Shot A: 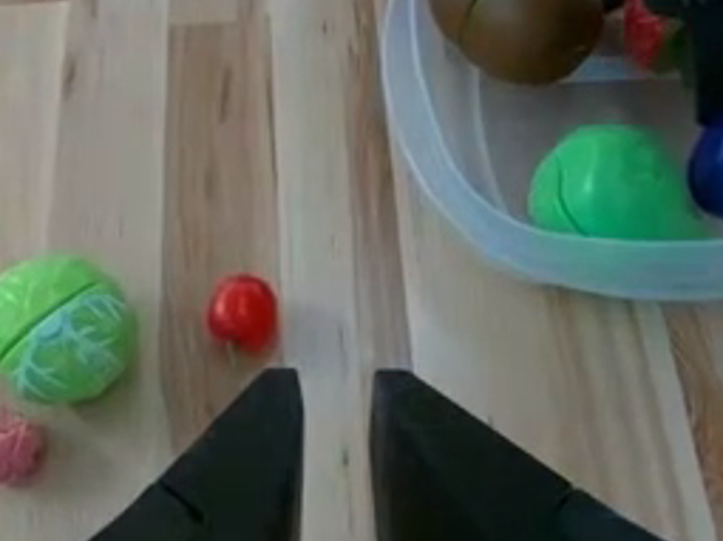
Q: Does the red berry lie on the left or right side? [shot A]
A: left
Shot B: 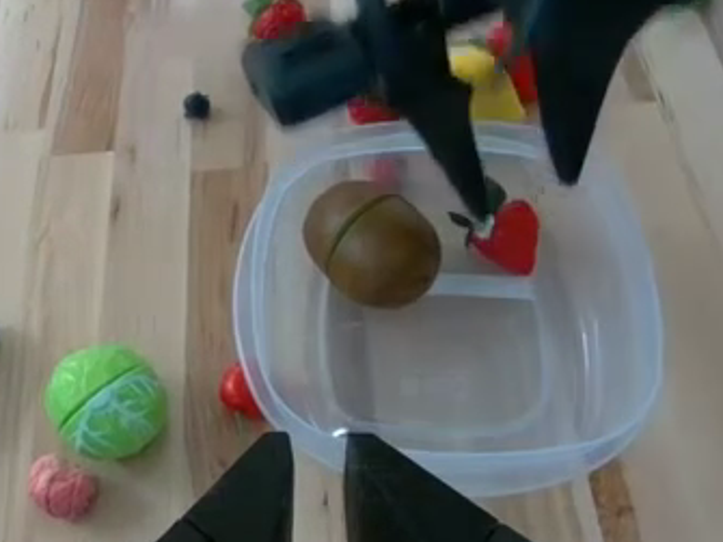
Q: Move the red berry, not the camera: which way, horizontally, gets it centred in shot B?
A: right
